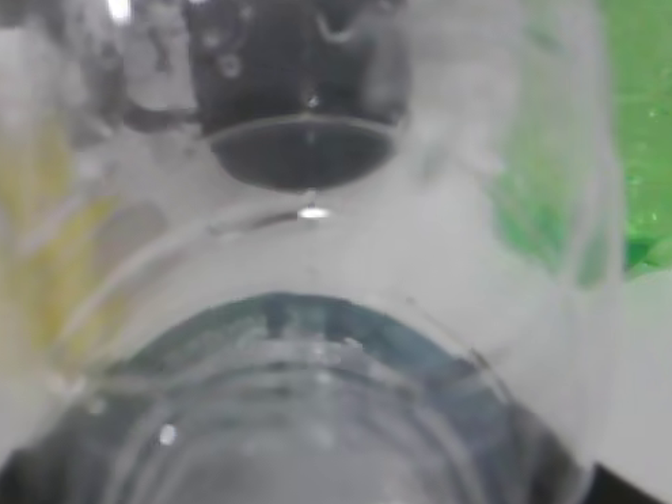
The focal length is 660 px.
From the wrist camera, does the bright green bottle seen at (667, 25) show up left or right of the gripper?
To line up with the bright green bottle seen at (667, 25), the gripper must shift right.
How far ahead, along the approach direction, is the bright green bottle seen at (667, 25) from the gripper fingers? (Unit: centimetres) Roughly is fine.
The fingertips would come level with the bright green bottle seen at (667, 25) after a forward move of 5 centimetres.
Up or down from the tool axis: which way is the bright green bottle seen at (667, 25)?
In gripper coordinates, pointing straight at the bright green bottle seen at (667, 25) requires the gripper to move up.
